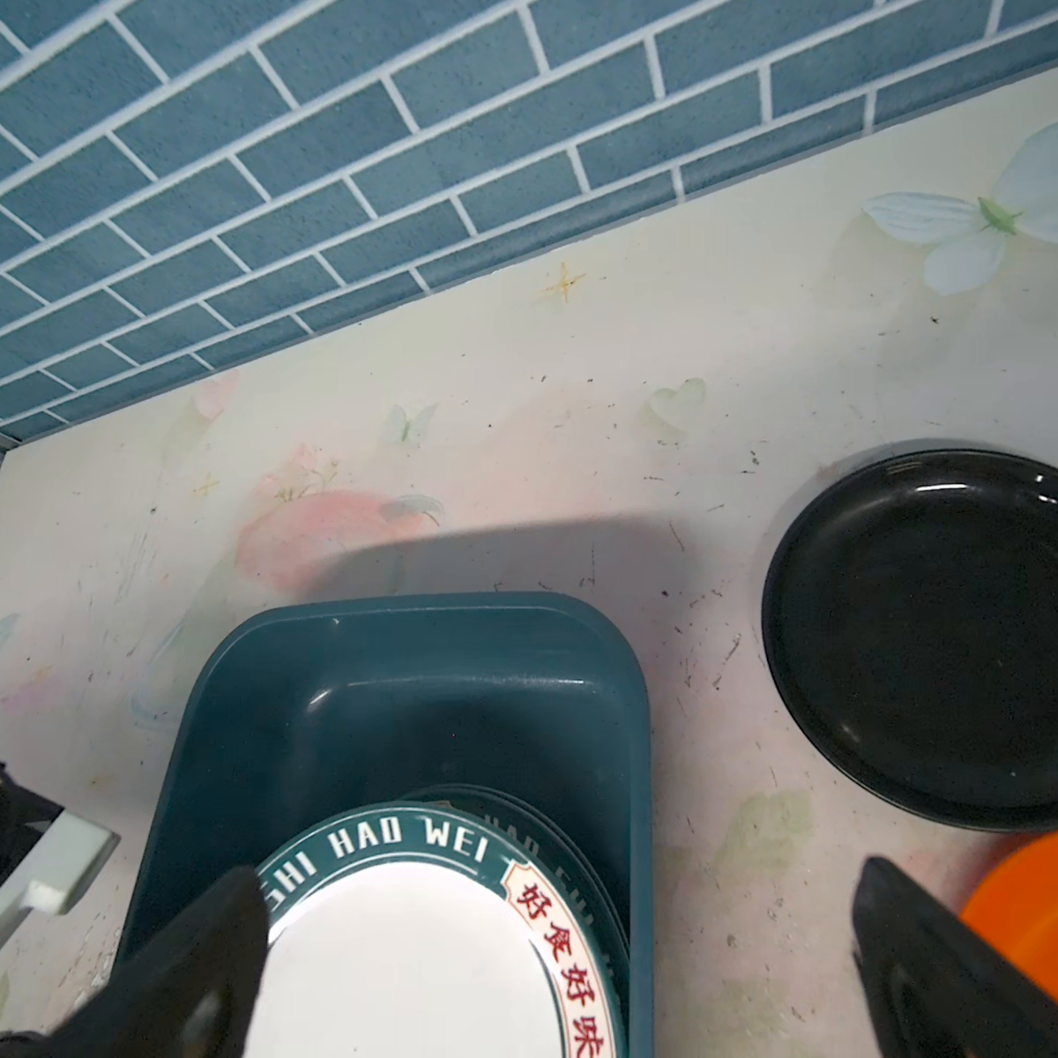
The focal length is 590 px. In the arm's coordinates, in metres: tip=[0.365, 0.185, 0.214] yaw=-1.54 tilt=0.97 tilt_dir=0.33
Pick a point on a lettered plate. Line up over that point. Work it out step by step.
Lettered plate: at (432, 942)
Spot straight below the gripper: (726, 870)
Offset right in the picture ≈ -0.120 m
Offset up in the picture ≈ -0.025 m
Picture right, in the arm's axes = (cos(yaw), sin(yaw)) = (cos(-1.54), sin(-1.54)) = (0.031, -1.000)
Picture up, in the arm's axes = (-sin(yaw), cos(yaw)) = (1.000, 0.031)
Move = offset right · picture right + offset up · picture up = -0.120 · (0.031, -1.000) + (-0.025) · (1.000, 0.031) = (-0.029, 0.119) m
New position = tip + move = (0.365, 0.185) + (-0.029, 0.119) = (0.336, 0.304) m
Length of the move = √((-0.029)² + 0.119²) = 0.122 m
Lined up before moving (within 0.02 m)? 0.122 ≥ 0.02, so no
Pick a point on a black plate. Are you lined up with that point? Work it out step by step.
Black plate: at (985, 644)
Spot straight below the gripper: (726, 870)
Offset right in the picture ≈ 0.120 m
Offset up in the picture ≈ 0.081 m
Picture right, in the arm's axes = (cos(yaw), sin(yaw)) = (cos(-1.54), sin(-1.54)) = (0.031, -1.000)
Picture up, in the arm's axes = (-sin(yaw), cos(yaw)) = (1.000, 0.031)
Move = offset right · picture right + offset up · picture up = 0.120 · (0.031, -1.000) + 0.081 · (1.000, 0.031) = (0.085, -0.117) m
New position = tip + move = (0.365, 0.185) + (0.085, -0.117) = (0.450, 0.068) m
Length of the move = √(0.085² + (-0.117)²) = 0.145 m
Lined up (within 0.02 m)? 0.145 ≥ 0.02, so no
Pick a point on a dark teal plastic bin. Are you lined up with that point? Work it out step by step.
Dark teal plastic bin: at (368, 699)
Spot straight below the gripper: (726, 870)
Offset right in the picture ≈ -0.196 m
Offset up in the picture ≈ 0.085 m
Picture right, in the arm's axes = (cos(yaw), sin(yaw)) = (cos(-1.54), sin(-1.54)) = (0.031, -1.000)
Picture up, in the arm's axes = (-sin(yaw), cos(yaw)) = (1.000, 0.031)
Move = offset right · picture right + offset up · picture up = -0.196 · (0.031, -1.000) + 0.085 · (1.000, 0.031) = (0.079, 0.199) m
New position = tip + move = (0.365, 0.185) + (0.079, 0.199) = (0.444, 0.384) m
Length of the move = √(0.079² + 0.199²) = 0.214 m
Lined up (within 0.02 m)? 0.214 ≥ 0.02, so no
